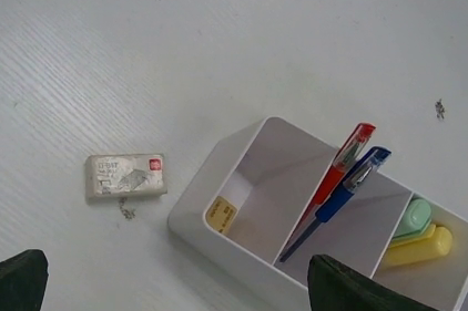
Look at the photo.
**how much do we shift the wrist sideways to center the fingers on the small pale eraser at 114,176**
0.048 meters left

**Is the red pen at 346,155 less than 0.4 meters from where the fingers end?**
yes

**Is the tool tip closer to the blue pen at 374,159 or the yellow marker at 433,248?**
the blue pen

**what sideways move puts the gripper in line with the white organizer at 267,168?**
0.066 meters right

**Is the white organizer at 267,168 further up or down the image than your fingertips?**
up

